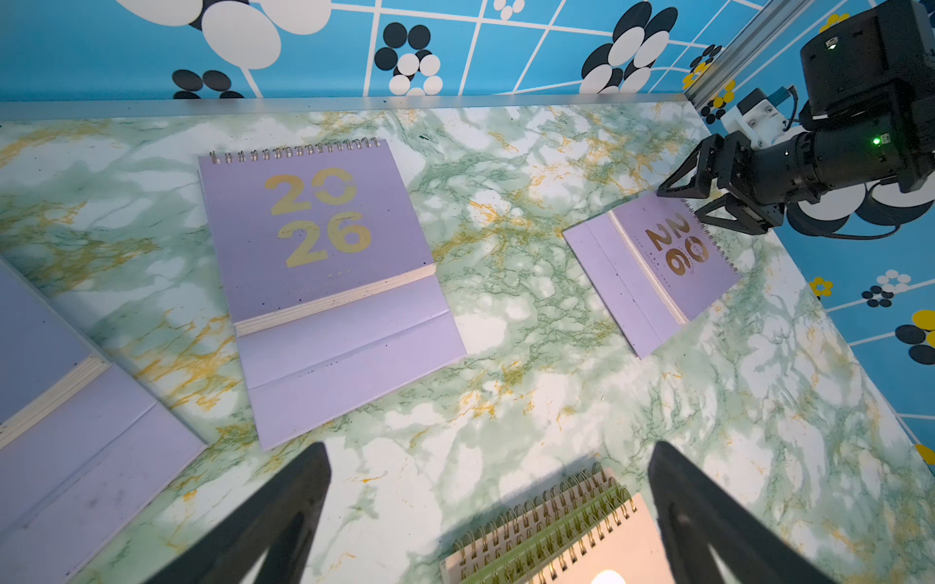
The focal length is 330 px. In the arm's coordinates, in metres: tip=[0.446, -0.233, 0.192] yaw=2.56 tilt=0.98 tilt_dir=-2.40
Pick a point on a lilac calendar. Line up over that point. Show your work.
Lilac calendar: pixel (324, 237)
Going straight down, the gripper lands at: (402, 455)
Gap right in the picture ≈ -0.081 m
Gap up in the picture ≈ 0.148 m
Picture right, in the arm's axes = (cos(yaw), sin(yaw)) = (cos(2.56), sin(2.56)) = (-0.836, 0.549)
Picture up, in the arm's axes = (-sin(yaw), cos(yaw)) = (-0.549, -0.836)
Move = gap right * picture right + gap up * picture up = -0.081 * (-0.836, 0.549) + 0.148 * (-0.549, -0.836) = (-0.014, -0.168) m
New position = tip + move = (0.446, -0.233) + (-0.014, -0.168) = (0.432, -0.401) m
Distance to move = sqrt((-0.014)^2 + (-0.168)^2) = 0.169 m
Lined up before moving (within 0.02 m)? 0.169 >= 0.02, so no
